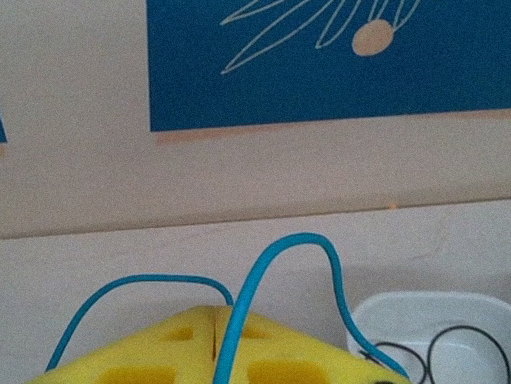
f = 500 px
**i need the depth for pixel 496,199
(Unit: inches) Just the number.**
24.8

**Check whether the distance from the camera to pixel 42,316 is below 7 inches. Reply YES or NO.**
NO

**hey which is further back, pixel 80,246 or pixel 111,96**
pixel 80,246

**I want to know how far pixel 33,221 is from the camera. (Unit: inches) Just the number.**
19.1

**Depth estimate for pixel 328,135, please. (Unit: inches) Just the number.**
19.3

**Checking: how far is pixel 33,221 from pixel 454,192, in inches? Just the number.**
18.5

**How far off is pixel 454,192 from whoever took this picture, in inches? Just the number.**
23.9

